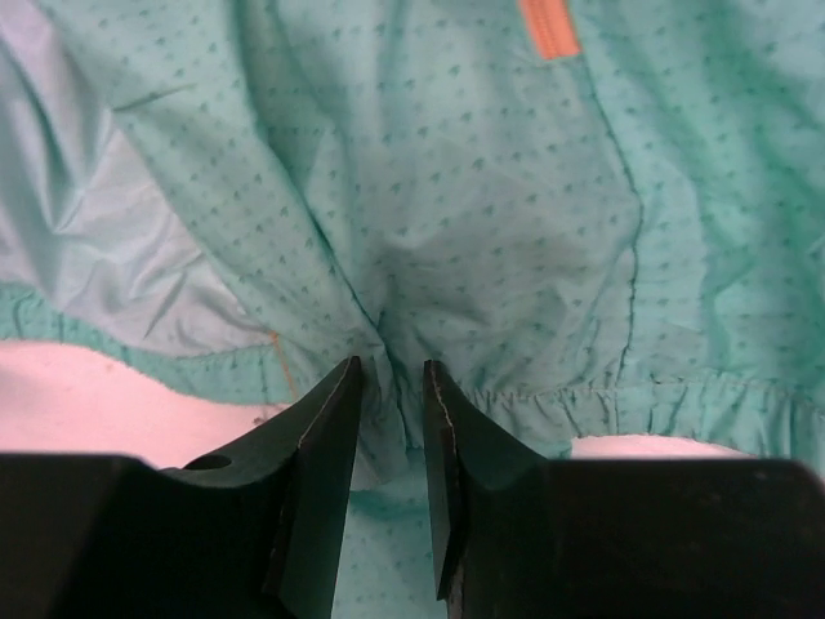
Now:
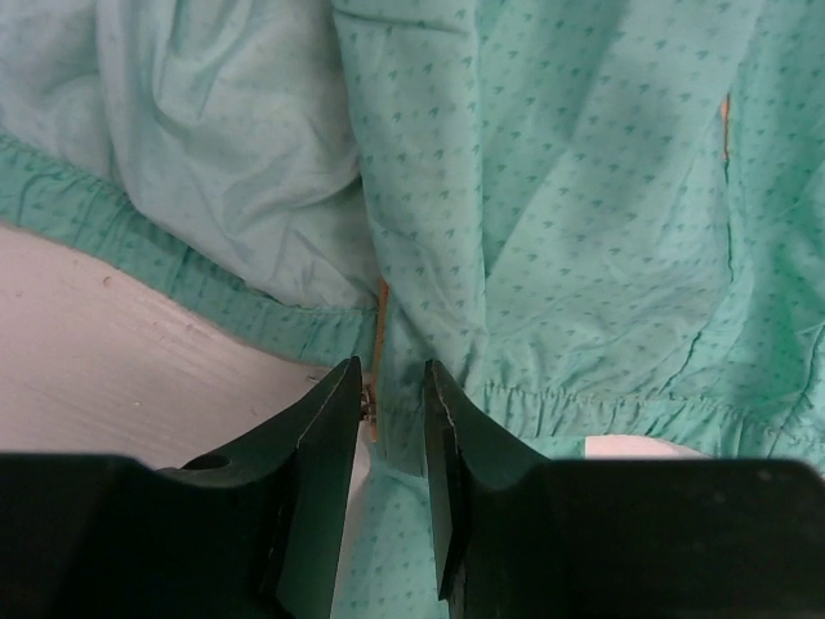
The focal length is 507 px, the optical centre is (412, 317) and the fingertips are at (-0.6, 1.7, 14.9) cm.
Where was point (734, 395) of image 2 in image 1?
[776, 363]
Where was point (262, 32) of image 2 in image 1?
[110, 145]
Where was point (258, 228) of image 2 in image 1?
[156, 294]
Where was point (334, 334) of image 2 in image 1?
[235, 375]
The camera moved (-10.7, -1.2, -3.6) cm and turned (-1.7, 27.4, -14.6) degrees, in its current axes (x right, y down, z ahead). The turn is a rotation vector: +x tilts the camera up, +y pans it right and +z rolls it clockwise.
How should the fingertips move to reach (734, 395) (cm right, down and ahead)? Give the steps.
Match in image 1: (776, 363)
Lens distortion: small
Without the rotation = (776, 363) rotated by (1.7, -27.4, 14.6) degrees = (471, 388)
Parallax in x = 471 − 734 = -263 px
Pixels from centre = 471 − 412 = 59 px
Depth = (focal length × move right − pixels from centre × move ahead) ÷ parallax = (507 × (-10.7) − 59 × (-3.6)) ÷ (-263) = (-5424.9 − (-212.4)) ÷ (-263) = -5212.5 ÷ (-263) = 19.8 cm
Right of the camera = (x − centre x) × depth ÷ focal length = (734 − 412) × 19.8 ÷ 507 = 12.6 cm
Down from the camera = (y − centre y) × depth ÷ focal length = (395 − 317) × 19.8 ÷ 507 = 3.0 cm
Offset = (right, down, depth) − fingertips = (12.6, 3.0, 19.8) − (-0.6, 1.7, 14.9) = (13.2, 1.3, 4.9) cm
Between the fingers? no
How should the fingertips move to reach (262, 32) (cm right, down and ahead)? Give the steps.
Match in image 1: (110, 145)
Lens distortion: small
Without the rotation = (110, 145) rotated by (1.7, -27.4, 14.6) degrees = (-299, -134)
Parallax in x = -299 − 262 = -561 px
Pixels from centre = -299 − 412 = -711 px
Depth = (focal length × move right − pixels from centre × move ahead) ÷ parallax = (507 × (-10.7) − (-711) × (-3.6)) ÷ (-561) = (-5424.9 − 2559.6) ÷ (-561) = -7984.5 ÷ (-561) = 14.2 cm
Right of the camera ≈ -4.3 cm
Down from the camera ≈ -8.1 cm
Offset = (right, down, depth) − fingertips = (-4.3, -8.1, 14.2) − (-0.6, 1.7, 14.9) = (-3.7, -9.8, -0.7) cm
Between the fingers? no
